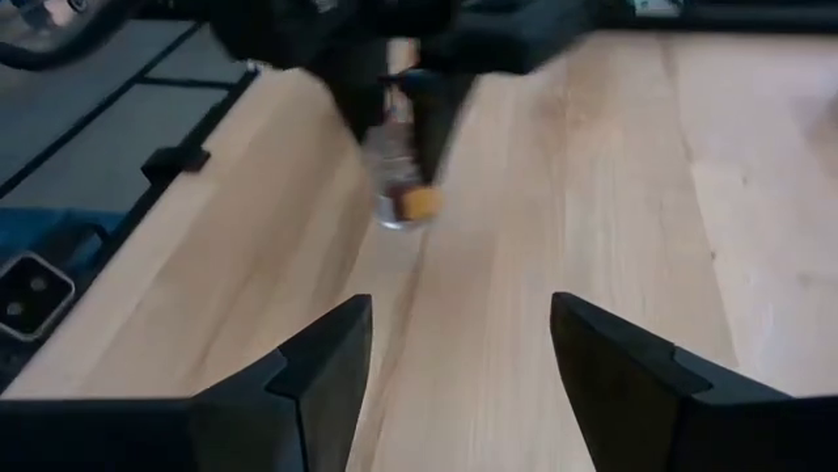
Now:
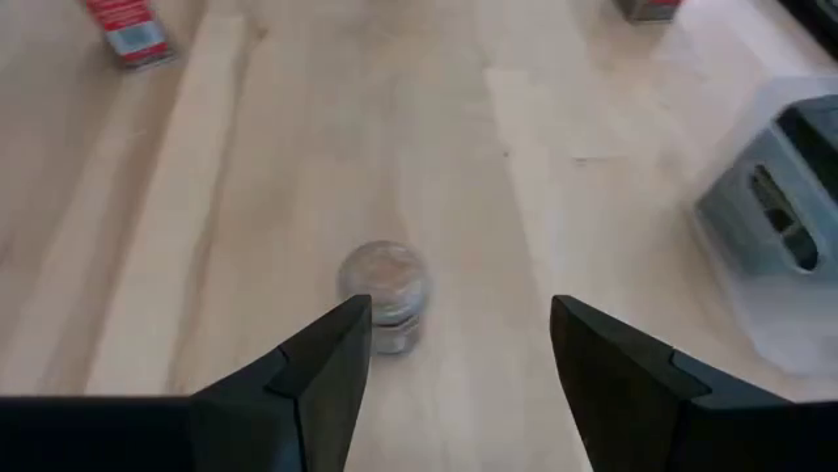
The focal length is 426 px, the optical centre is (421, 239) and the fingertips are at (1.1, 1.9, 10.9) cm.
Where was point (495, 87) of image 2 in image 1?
[701, 184]
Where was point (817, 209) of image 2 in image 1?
out of view
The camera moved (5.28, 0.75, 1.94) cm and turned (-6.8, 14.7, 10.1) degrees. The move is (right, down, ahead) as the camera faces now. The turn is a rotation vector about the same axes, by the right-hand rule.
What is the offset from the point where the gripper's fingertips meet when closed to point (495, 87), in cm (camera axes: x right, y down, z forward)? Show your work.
Match in image 1: (701, 184)
Lens distortion: small
With the camera's turn undone = (701, 184) rotated by (6.8, -14.7, -10.1) degrees = (554, 106)
Shift in x = 554 - 495 = 59 px
Pixels from centre = 554 - 421 = 133 px
Depth = (focal length · move right - pixels from centre · move ahead) / shift = (426 · 5.28 - 133 · 1.94) / 59 = (2249.28 - 258.02) / 59 = 1991.26 / 59 = 33.8 cm
Right of the camera = (x - centre x) · depth / focal length = (495 - 421) · 33.8 / 426 = 5.9 cm
Down from the camera = (y - centre y) · depth / focal length = (87 - 239) · 33.8 / 426 = -12.1 cm
From the fingertips = (right, down, depth) - fingertips = (5.9, -12.1, 33.8) - (1.1, 1.9, 10.9) = (4.8, -14.0, 22.9) cm
Would the fingertips close on that exact spot? no
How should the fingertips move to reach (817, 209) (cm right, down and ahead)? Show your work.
Match in image 1: out of view, so can't triangulate
Depth ≈ 18.7 cm
Right of the camera ≈ 17.6 cm
Down from the camera ≈ -1.3 cm
From the fingertips = (right, down, depth) - fingertips = (17.6, -1.3, 18.7) - (1.1, 1.9, 10.9) = (16.5, -3.2, 7.8) cm
Would the fingertips close on that exact spot? no
